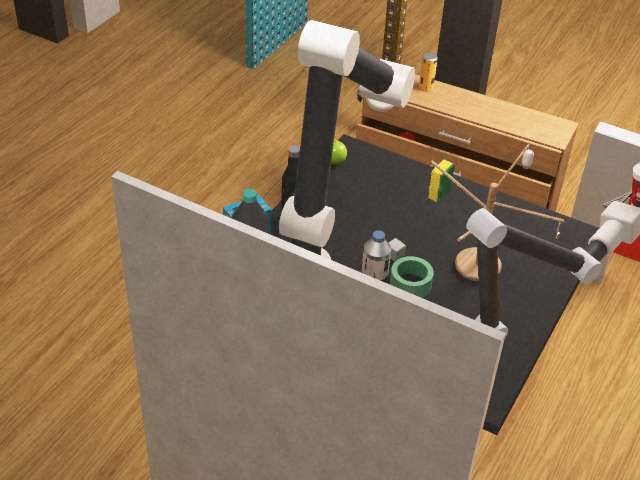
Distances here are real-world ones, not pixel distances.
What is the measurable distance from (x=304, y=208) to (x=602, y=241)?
67.3 centimetres

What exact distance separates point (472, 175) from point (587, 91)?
4.663 feet

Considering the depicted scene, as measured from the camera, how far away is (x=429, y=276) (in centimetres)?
243.6

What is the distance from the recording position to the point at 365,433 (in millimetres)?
2023

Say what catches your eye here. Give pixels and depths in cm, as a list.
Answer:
- bottle (377, 257): 241.2 cm

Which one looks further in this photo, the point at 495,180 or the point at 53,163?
the point at 53,163

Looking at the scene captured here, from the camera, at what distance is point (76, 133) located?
4312mm

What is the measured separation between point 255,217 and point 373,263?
0.344 metres

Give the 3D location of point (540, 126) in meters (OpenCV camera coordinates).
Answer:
(0.768, -0.396, 3.494)

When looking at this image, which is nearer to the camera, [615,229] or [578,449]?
[615,229]

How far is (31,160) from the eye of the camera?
4.164 m

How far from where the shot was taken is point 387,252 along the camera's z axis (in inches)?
95.19

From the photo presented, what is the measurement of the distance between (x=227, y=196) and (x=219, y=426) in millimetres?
1851

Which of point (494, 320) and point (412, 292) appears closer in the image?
point (494, 320)

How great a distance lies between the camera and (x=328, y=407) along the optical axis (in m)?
2.035

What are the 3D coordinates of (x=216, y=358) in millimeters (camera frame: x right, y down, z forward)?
(-221, 253, 2138)

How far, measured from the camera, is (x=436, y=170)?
245.4 cm

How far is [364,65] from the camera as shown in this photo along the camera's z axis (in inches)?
87.64
